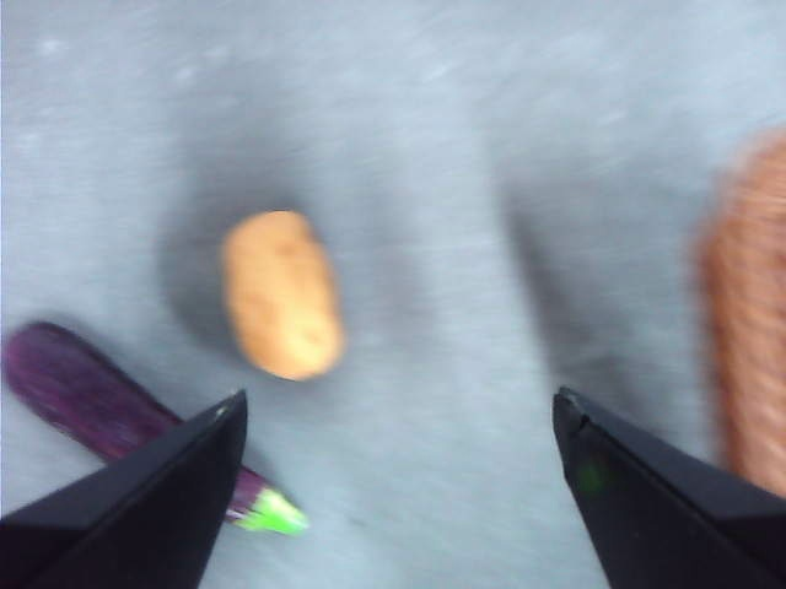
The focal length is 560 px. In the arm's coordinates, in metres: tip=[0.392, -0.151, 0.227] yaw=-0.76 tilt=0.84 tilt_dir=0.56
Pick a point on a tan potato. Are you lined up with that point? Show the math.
Tan potato: pixel (284, 296)
Spot straight below the gripper: (304, 497)
Error right in the picture ~ -0.024 m
Error up in the picture ~ 0.096 m
Picture right, in the arm's axes = (cos(yaw), sin(yaw)) = (cos(-0.76), sin(-0.76)) = (0.725, -0.689)
Picture up, in the arm's axes = (-sin(yaw), cos(yaw)) = (0.689, 0.725)
Move = error right * picture right + error up * picture up = -0.024 * (0.725, -0.689) + 0.096 * (0.689, 0.725) = (0.049, 0.086) m
Goal = tip + move = (0.392, -0.151) + (0.049, 0.086) = (0.441, -0.065) m
Distance to move = sqrt(0.049**2 + 0.086**2) = 0.099 m
Lined up (within 0.02 m)? 0.099 >= 0.02, so no
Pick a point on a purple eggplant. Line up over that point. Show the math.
Purple eggplant: pixel (85, 399)
Spot straight below the gripper: (304, 497)
Error right in the picture ~ -0.112 m
Error up in the picture ~ 0.040 m
Picture right, in the arm's axes = (cos(yaw), sin(yaw)) = (cos(-0.76), sin(-0.76)) = (0.725, -0.689)
Picture up, in the arm's axes = (-sin(yaw), cos(yaw)) = (0.689, 0.725)
Move = error right * picture right + error up * picture up = -0.112 * (0.725, -0.689) + 0.040 * (0.689, 0.725) = (-0.054, 0.106) m
Goal = tip + move = (0.392, -0.151) + (-0.054, 0.106) = (0.338, -0.045) m
Distance to move = sqrt((-0.054)**2 + 0.106**2) = 0.119 m
Already lined up (within 0.02 m)? 0.119 >= 0.02, so no
